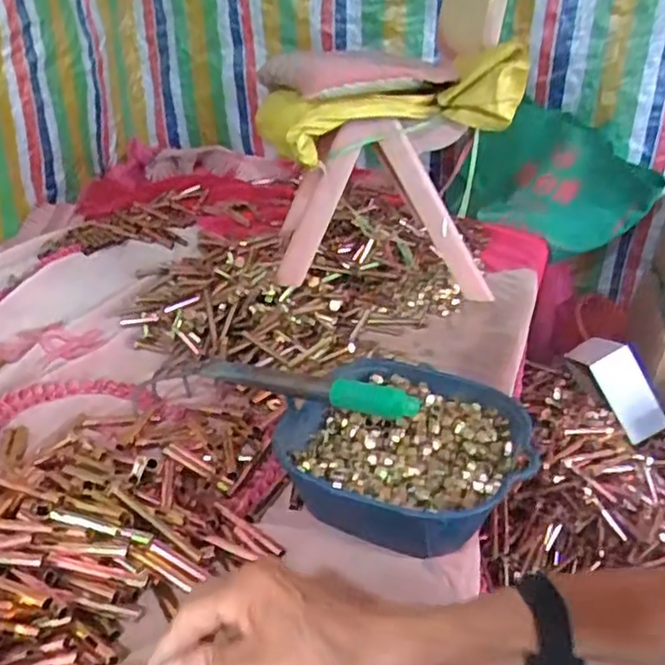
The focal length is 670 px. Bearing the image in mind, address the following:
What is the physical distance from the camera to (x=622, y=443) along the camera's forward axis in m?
1.13

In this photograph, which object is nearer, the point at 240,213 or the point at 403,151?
the point at 403,151

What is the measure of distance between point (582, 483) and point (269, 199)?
0.86 m

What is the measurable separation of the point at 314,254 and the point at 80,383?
1.468ft

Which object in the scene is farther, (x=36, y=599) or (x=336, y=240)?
(x=336, y=240)

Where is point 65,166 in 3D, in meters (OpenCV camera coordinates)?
(-0.547, -0.341, 1.373)

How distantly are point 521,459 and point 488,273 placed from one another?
632 mm

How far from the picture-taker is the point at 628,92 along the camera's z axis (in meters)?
1.43

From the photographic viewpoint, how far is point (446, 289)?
1.12m

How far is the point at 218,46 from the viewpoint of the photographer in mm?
1444

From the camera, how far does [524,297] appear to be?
4.015 ft

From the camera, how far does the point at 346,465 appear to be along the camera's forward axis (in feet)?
2.08

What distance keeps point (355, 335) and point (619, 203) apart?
706mm

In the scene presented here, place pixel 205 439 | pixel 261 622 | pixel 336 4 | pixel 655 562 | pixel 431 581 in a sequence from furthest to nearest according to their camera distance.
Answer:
pixel 336 4
pixel 655 562
pixel 205 439
pixel 431 581
pixel 261 622

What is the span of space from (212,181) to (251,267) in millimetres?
541

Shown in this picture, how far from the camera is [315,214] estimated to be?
1.06m

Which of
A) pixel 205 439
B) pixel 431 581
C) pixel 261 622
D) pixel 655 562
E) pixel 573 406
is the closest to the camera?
pixel 261 622

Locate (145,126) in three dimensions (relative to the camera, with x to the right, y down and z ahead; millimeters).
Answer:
(-435, -479, 1555)

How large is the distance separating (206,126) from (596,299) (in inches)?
38.63

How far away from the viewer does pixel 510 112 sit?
0.89 m

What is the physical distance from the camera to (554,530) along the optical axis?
102.4 centimetres

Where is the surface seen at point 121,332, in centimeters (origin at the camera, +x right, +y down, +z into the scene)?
(-29.7, 0.1, 94.5)

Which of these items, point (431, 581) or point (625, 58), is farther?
point (625, 58)
